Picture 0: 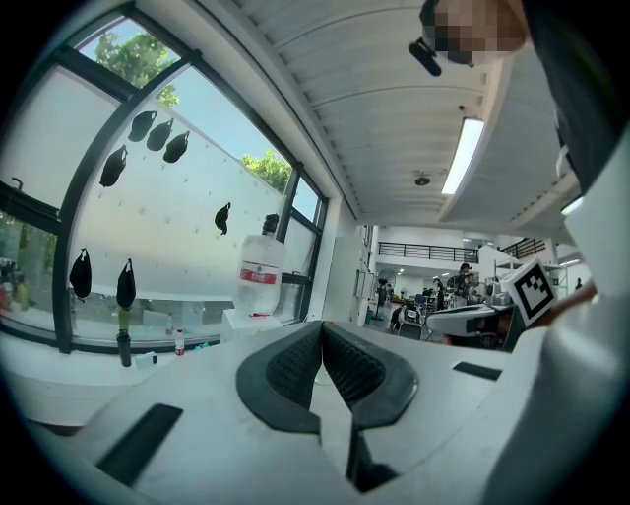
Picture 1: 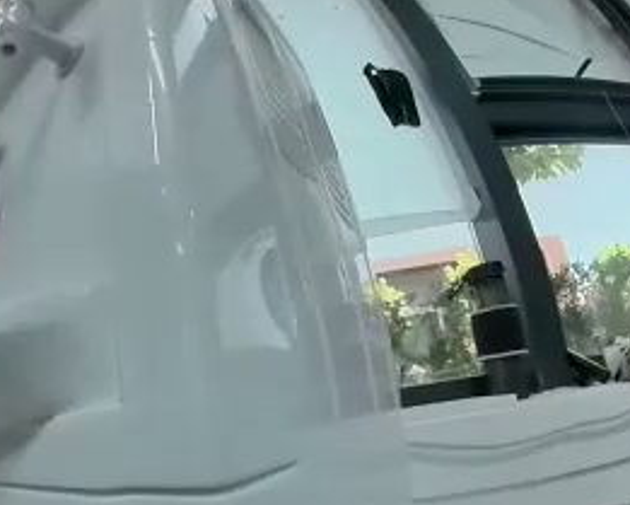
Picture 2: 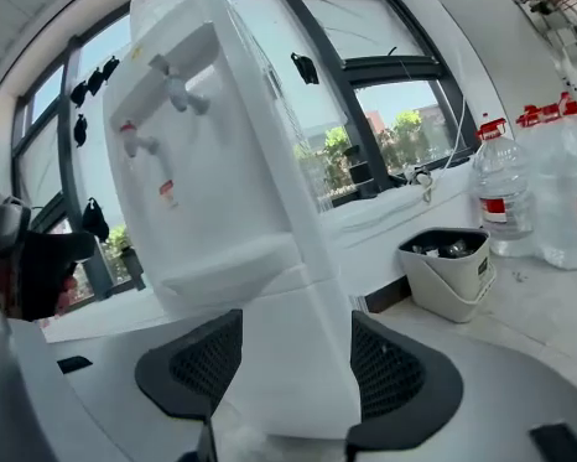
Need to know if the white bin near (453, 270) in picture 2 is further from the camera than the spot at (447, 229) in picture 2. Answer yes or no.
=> No.
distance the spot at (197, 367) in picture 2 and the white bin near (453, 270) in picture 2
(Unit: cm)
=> 54 centimeters.
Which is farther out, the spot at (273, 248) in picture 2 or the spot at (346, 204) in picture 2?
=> The spot at (346, 204) in picture 2.
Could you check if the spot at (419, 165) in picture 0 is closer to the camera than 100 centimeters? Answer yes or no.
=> No.
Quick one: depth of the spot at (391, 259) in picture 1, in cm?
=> 89 centimeters.
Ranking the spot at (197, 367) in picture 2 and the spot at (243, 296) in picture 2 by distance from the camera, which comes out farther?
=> The spot at (243, 296) in picture 2.
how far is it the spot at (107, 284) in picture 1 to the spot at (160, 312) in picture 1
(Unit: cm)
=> 2 centimeters.
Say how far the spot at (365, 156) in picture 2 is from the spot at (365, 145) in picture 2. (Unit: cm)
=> 6 centimeters.
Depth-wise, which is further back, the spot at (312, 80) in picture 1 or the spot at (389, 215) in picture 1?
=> The spot at (312, 80) in picture 1.
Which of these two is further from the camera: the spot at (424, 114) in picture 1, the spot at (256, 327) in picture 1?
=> The spot at (424, 114) in picture 1.
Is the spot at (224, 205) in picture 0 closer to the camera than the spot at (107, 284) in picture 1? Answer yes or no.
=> No.
